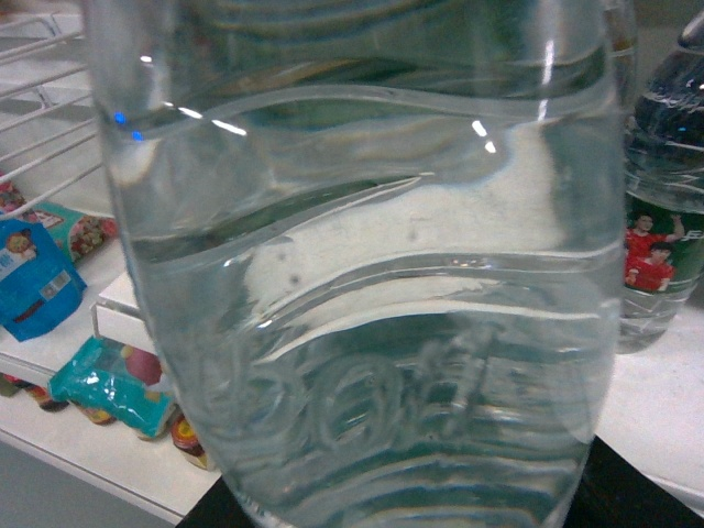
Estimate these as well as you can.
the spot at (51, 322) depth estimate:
63.7 cm
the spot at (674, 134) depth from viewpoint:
19.0 cm
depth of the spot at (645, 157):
20.3 cm
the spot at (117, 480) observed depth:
73.3 cm
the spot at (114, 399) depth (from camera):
54.3 cm
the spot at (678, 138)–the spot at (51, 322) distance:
74.7 cm
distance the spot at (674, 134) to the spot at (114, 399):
60.3 cm
